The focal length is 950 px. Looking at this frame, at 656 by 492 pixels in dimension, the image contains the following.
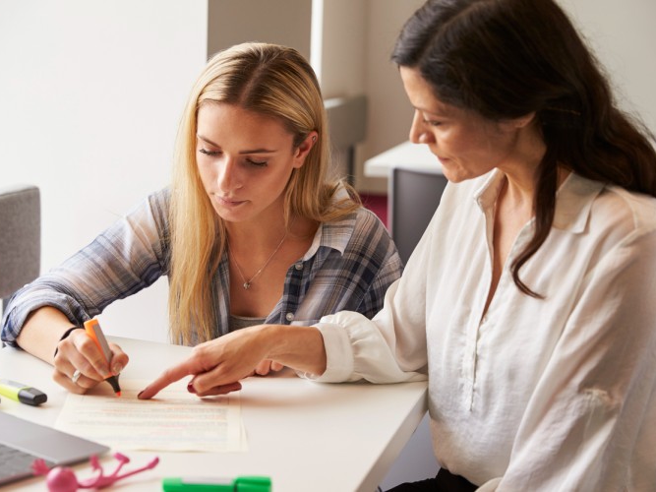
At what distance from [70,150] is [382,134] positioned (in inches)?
95.7

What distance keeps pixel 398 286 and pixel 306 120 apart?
39 centimetres

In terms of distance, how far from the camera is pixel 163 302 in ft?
7.56

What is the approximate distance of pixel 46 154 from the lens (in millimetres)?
2334

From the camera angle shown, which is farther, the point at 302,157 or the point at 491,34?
the point at 302,157

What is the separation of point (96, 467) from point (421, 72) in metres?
0.61

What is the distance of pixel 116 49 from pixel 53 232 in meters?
0.49

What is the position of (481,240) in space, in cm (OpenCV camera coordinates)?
(22, -1, 136)

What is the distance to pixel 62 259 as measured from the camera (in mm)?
2402

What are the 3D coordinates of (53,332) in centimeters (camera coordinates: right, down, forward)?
(-41, 13, 144)

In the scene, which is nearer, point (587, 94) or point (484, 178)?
point (587, 94)

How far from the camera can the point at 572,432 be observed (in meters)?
1.17

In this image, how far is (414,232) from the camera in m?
2.72

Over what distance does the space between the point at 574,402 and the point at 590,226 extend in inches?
8.8

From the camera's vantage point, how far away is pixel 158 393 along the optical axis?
133 centimetres

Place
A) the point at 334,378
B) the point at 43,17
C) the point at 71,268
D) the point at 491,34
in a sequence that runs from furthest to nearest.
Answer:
the point at 43,17
the point at 71,268
the point at 334,378
the point at 491,34

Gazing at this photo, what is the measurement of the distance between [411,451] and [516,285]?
0.58 m

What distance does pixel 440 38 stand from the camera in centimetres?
116

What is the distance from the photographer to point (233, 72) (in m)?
1.62

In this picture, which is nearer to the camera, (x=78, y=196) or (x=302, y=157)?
(x=302, y=157)

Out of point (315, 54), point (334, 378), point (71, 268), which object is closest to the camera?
point (334, 378)

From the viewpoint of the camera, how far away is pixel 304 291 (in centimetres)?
174

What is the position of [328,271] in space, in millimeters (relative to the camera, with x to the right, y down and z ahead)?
(0, 46, 1748)
